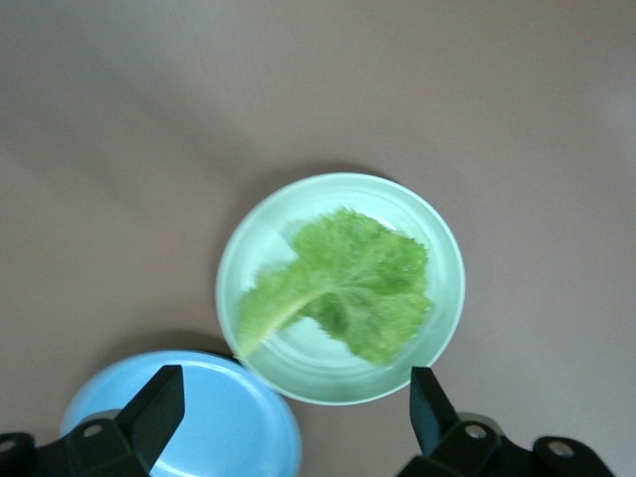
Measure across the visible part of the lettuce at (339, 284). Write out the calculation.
Physical size ≈ 14.0 cm
Endpoints: (256, 280), (424, 289)
Size in the image = sqrt((424 - 256)^2 + (289 - 280)^2) = 168 px
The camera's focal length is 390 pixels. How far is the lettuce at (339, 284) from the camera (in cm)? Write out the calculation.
Depth = focal length * physical size / size in the image = 390 * 14.0 / 168 = 32.5 cm
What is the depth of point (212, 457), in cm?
35.7
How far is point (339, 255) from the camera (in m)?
0.313
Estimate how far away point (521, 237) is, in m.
0.335
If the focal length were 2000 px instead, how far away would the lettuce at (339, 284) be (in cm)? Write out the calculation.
Depth = focal length * physical size / size in the image = 2000 * 14.0 / 168 = 166.7 cm
